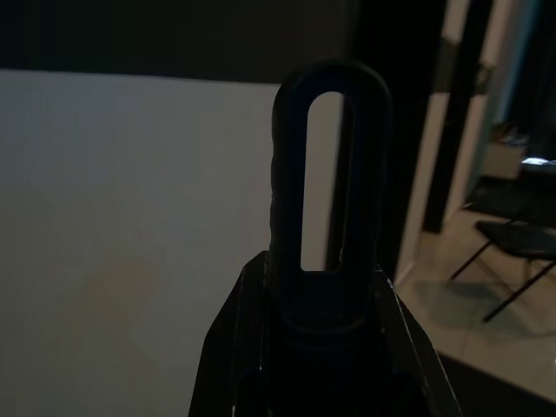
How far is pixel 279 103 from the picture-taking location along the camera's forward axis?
0.224 ft

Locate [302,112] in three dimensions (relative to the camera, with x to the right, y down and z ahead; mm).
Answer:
(4, -18, 68)

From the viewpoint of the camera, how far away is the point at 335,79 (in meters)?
0.067

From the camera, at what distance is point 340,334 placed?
0.071 m

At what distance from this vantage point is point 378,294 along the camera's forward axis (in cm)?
7.8

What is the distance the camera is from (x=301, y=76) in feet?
0.219

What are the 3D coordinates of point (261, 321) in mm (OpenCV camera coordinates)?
(-4, 23, 71)

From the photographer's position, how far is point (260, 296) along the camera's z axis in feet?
0.252

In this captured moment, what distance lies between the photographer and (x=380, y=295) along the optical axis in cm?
7.8

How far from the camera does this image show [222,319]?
2.82 inches

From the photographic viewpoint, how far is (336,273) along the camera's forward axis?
0.244 ft

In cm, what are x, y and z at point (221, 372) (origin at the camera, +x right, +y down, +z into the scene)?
(-1.1, 2.9, 6.2)
